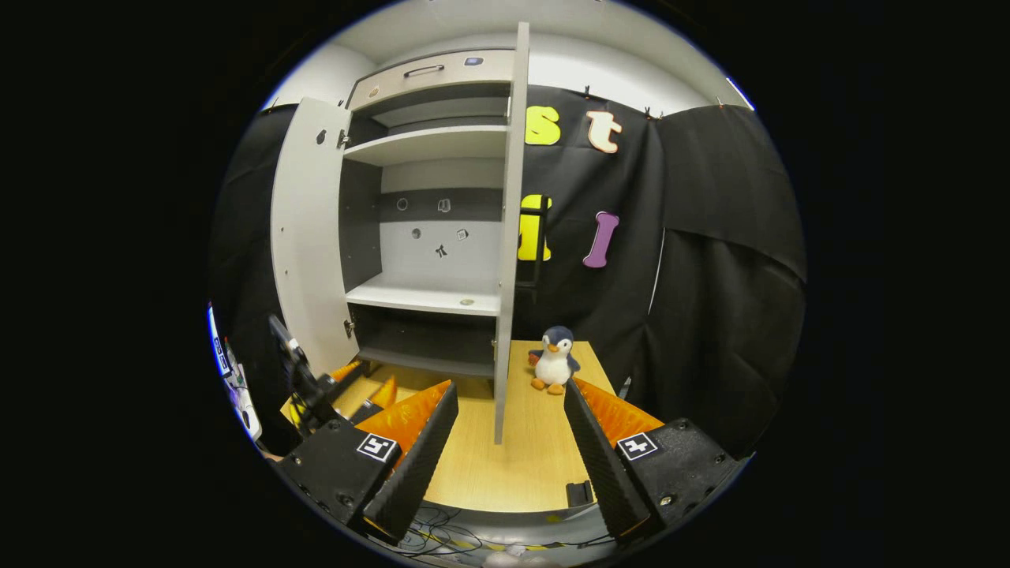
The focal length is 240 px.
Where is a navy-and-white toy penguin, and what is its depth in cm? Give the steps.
Location: (555, 359)
Edges: (530, 363), (574, 359)
Apparent size = √((574 - 530)² + (363 - 359)²) = 44 px
Actual size ≈ 14.0 cm
Depth = focal length × actual size / apparent size = 240 × 14.0 / 44 = 76.4 cm
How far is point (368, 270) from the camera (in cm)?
74.0
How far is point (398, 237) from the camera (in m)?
0.790
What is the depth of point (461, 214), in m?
0.754
